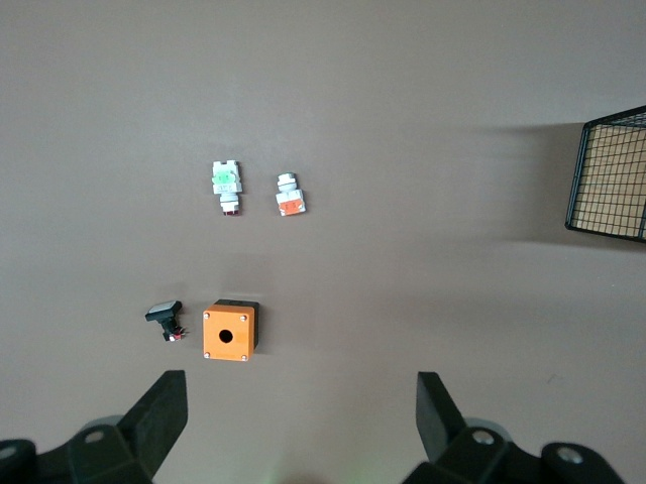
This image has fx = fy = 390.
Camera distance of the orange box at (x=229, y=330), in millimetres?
592 millimetres from the camera.
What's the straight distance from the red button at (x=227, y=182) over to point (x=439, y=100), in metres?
They're about 0.341 metres apart.
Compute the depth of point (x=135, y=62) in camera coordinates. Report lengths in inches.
It's 23.8 inches away.
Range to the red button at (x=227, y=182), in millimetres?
597 millimetres or so.
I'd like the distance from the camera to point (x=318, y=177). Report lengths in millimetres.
Close to 610 millimetres.
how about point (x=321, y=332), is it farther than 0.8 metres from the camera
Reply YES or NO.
NO
